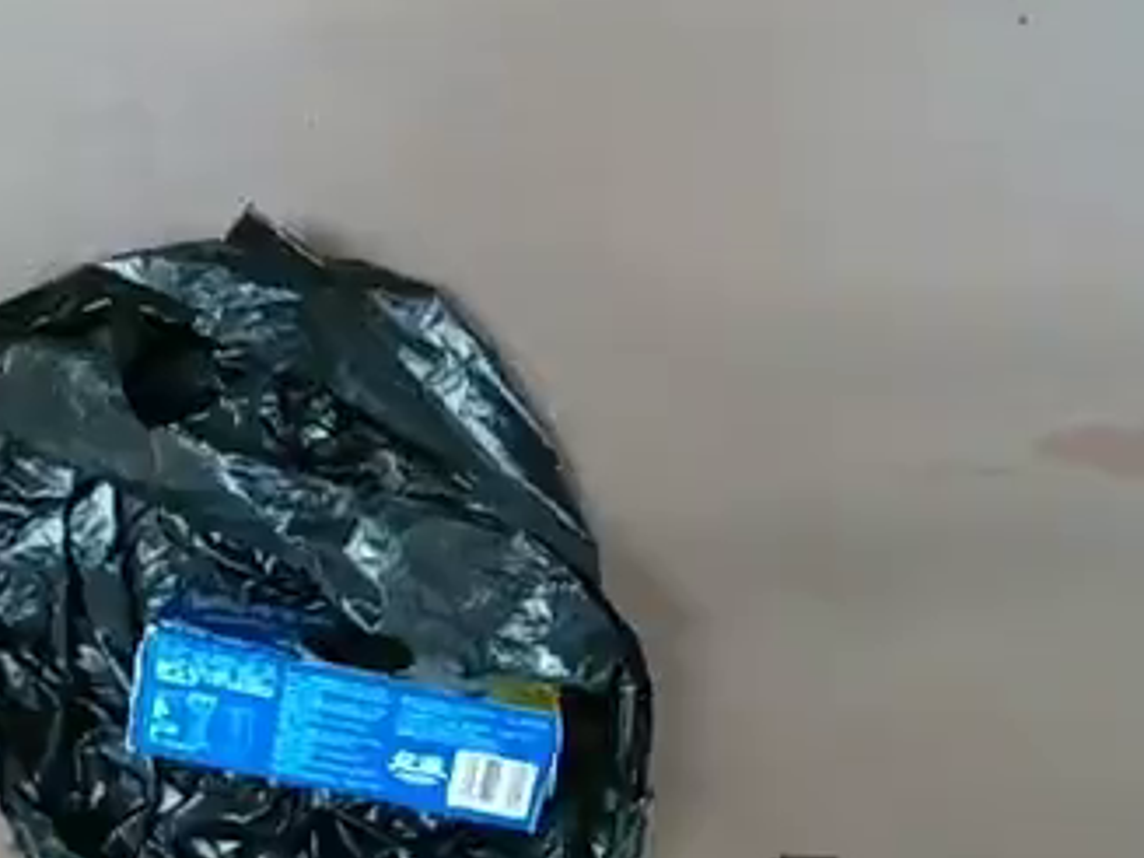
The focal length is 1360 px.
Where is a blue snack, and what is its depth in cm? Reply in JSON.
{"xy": [344, 723], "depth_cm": 56.3}
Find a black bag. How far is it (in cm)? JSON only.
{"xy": [306, 421], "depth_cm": 51.6}
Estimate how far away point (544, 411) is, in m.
0.601
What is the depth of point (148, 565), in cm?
61.3
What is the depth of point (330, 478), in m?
0.502
